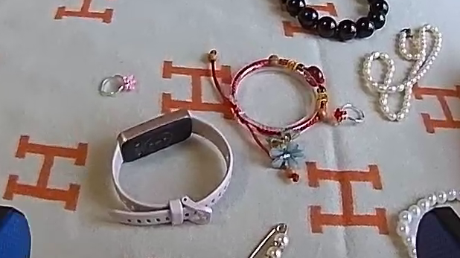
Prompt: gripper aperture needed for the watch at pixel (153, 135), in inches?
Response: Just about 2.7 in.

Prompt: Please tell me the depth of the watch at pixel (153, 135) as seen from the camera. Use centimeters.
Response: Depth: 25.0 cm.

